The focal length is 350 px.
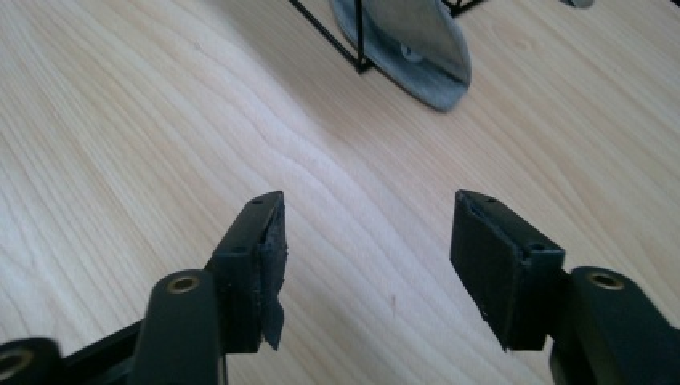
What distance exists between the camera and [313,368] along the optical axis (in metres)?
0.141

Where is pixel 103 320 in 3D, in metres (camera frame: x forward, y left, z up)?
(0.133, 0.091, -0.049)

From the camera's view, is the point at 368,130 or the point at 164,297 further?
the point at 368,130

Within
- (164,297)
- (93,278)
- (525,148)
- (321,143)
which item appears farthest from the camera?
(525,148)

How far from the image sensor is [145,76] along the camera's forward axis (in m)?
0.177

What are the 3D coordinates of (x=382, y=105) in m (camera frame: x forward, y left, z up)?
(0.201, -0.025, 0.050)

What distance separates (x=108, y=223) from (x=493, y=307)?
0.149 m

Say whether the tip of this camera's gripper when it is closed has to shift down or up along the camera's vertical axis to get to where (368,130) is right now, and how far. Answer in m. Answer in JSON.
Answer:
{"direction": "up", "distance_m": 0.040}

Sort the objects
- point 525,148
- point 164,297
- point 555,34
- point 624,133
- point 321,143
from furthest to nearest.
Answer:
point 555,34, point 624,133, point 525,148, point 321,143, point 164,297

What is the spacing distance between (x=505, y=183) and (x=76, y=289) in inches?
8.30

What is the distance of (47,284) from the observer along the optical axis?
0.439ft

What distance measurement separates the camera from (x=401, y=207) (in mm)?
177

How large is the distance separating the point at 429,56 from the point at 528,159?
8.6 centimetres

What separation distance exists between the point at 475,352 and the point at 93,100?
0.214 meters

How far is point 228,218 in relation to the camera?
0.157 meters

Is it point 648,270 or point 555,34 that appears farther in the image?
point 555,34

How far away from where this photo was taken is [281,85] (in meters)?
0.192

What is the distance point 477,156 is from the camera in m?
0.200

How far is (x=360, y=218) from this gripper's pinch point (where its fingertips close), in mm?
58

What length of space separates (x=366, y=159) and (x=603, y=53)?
22.2 centimetres

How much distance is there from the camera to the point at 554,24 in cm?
26.6

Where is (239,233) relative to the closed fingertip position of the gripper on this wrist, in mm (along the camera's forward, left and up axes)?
(-35, 31, -3)

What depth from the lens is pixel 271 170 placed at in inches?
6.72

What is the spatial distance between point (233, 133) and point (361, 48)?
0.088 metres

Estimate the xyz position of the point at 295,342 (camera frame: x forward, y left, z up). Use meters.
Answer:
(0.143, 0.018, -0.062)

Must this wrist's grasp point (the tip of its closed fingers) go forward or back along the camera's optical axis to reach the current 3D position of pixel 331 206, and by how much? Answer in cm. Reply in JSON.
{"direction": "forward", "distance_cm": 5.7}
